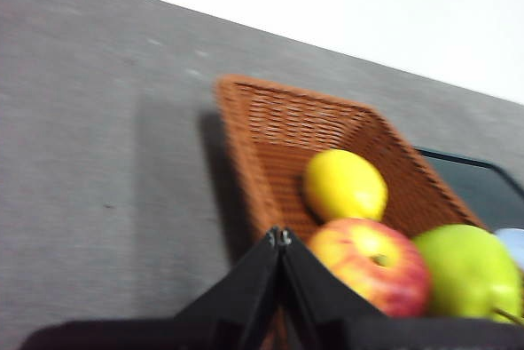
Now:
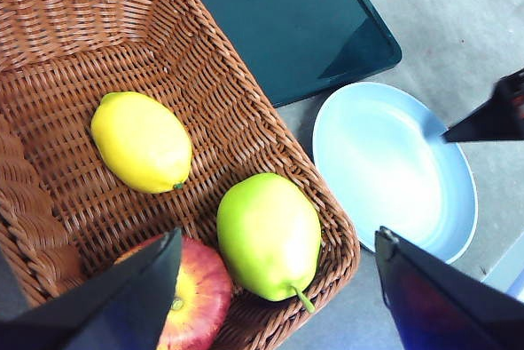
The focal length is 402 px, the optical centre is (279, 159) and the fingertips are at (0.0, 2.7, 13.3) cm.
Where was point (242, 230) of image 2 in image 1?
[439, 248]
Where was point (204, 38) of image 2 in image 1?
[399, 152]
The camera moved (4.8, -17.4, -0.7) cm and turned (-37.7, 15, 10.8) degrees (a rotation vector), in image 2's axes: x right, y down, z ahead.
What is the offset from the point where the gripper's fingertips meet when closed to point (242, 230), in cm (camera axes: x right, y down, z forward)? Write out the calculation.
Match in image 1: (439, 248)
Lens distortion: small
Without the rotation = (439, 248) rotated by (37.7, -15, -10.8) degrees = (320, -51)
Parallax in y = -51 − 230 = -281 px
Pixels from centre = -51 − 159 = -210 px
Depth = (focal length × move down − pixels from centre × move ahead) ÷ parallax = (402 × (-17.4) − (-210) × (-0.7)) ÷ (-281) = (-6994.8 − 147) ÷ (-281) = -7141.8 ÷ (-281) = 25.4 cm
Right of the camera = (x − centre x) × depth ÷ focal length = (242 − 279) × 25.4 ÷ 402 = -2.3 cm
Down from the camera = (y − centre y) × depth ÷ focal length = (230 − 159) × 25.4 ÷ 402 = 4.5 cm
From the fingertips = (right, down, depth) − fingertips = (-2.3, 4.5, 25.4) − (0.0, 2.7, 13.3) = (-2.3, 1.8, 12.1) cm
Between the fingers? no
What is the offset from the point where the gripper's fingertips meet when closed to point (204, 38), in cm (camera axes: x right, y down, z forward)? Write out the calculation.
Match in image 1: (399, 152)
Lens distortion: small
Without the rotation = (399, 152) rotated by (37.7, -15, -10.8) degrees = (271, -175)
Parallax in y = -175 − 38 = -213 px
Pixels from centre = -175 − 159 = -334 px
Depth = (focal length × move down − pixels from centre × move ahead) ÷ parallax = (402 × (-17.4) − (-334) × (-0.7)) ÷ (-213) = (-6994.8 − 233.8) ÷ (-213) = -7228.6 ÷ (-213) = 33.9 cm
Right of the camera = (x − centre x) × depth ÷ focal length = (204 − 279) × 33.9 ÷ 402 = -6.3 cm
Down from the camera = (y − centre y) × depth ÷ focal length = (38 − 159) × 33.9 ÷ 402 = -10.2 cm
From the fingertips = (right, down, depth) − fingertips = (-6.3, -10.2, 33.9) − (0.0, 2.7, 13.3) = (-6.3, -12.9, 20.6) cm
Between the fingers? no
